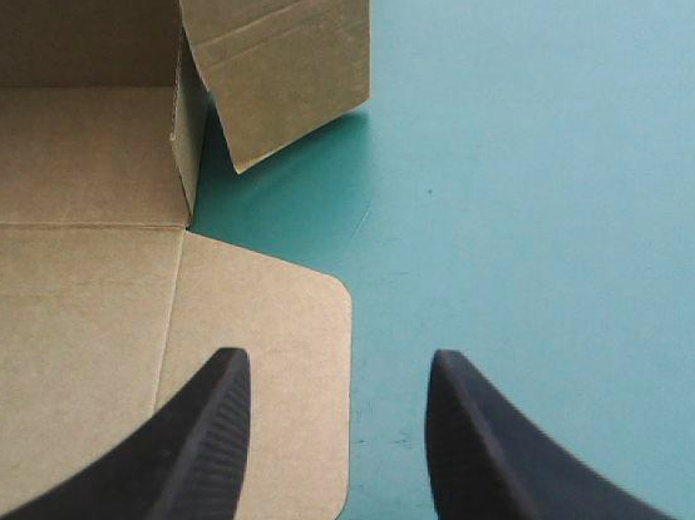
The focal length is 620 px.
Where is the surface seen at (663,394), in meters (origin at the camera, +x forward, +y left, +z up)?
(0.311, -0.152, -0.065)

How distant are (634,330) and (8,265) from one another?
0.340m

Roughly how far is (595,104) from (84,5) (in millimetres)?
304

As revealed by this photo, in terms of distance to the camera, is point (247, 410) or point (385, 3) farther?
point (385, 3)

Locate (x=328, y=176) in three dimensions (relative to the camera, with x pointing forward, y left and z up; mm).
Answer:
(367, 12, 50)

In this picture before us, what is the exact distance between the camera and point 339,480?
295mm

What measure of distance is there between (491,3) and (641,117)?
0.127 meters

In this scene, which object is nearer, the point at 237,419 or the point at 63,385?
the point at 237,419

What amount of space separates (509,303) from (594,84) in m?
0.161

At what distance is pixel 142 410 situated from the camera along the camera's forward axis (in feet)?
1.024

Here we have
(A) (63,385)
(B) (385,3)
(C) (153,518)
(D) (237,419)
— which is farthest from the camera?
(B) (385,3)

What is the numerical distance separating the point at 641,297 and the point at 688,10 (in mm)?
213

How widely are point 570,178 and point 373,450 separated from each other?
191 millimetres

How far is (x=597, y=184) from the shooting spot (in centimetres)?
35.8

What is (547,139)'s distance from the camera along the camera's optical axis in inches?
14.65

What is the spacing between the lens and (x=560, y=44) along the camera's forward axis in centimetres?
40.3

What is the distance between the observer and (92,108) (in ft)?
1.291

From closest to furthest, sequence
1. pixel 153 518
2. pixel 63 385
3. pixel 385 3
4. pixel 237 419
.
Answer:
pixel 153 518 → pixel 237 419 → pixel 63 385 → pixel 385 3

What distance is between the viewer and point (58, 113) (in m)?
0.393

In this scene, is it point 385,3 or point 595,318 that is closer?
point 595,318

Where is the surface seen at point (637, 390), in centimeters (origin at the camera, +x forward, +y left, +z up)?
(31.2, -14.1, -6.3)

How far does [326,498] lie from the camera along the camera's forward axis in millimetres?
292

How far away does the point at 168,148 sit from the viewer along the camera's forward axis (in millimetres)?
378
